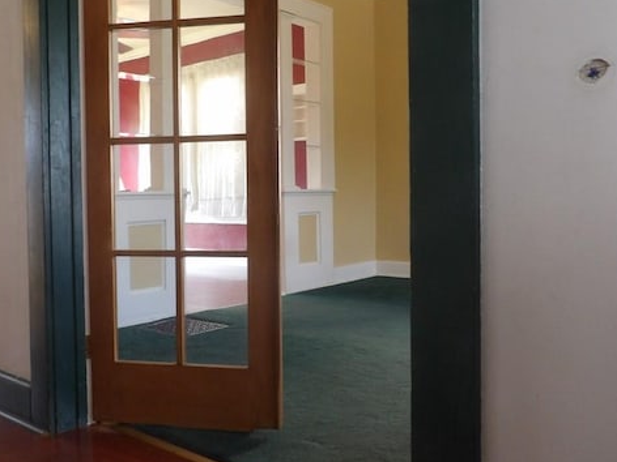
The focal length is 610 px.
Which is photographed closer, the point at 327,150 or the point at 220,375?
the point at 220,375

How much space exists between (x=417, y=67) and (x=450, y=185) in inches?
9.3

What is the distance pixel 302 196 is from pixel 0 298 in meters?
2.96

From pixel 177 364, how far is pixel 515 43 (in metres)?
1.38

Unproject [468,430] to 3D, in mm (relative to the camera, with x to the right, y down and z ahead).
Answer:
(295, 368, 1142)

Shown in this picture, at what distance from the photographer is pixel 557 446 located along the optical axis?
3.53 ft

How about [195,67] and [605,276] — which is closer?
[605,276]

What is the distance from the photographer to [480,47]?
1113mm

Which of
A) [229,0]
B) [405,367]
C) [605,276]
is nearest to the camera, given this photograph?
[605,276]

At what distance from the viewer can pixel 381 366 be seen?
106 inches

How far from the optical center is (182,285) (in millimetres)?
1945

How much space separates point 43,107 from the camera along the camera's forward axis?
1.88 metres

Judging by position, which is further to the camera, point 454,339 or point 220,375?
point 220,375

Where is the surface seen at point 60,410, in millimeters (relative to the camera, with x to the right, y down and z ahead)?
(-800, 580, 1936)

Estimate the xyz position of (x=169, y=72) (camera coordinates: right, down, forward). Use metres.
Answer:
(-0.46, -0.52, 1.98)

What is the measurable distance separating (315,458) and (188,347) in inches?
20.9

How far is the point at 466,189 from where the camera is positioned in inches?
44.0

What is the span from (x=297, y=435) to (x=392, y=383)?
2.11ft

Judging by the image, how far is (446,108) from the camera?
3.71ft

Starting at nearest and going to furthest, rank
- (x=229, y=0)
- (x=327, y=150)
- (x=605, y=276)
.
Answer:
1. (x=605, y=276)
2. (x=229, y=0)
3. (x=327, y=150)

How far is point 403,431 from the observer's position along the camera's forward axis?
194 cm

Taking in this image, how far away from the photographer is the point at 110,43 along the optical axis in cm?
196

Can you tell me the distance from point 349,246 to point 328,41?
1756 mm
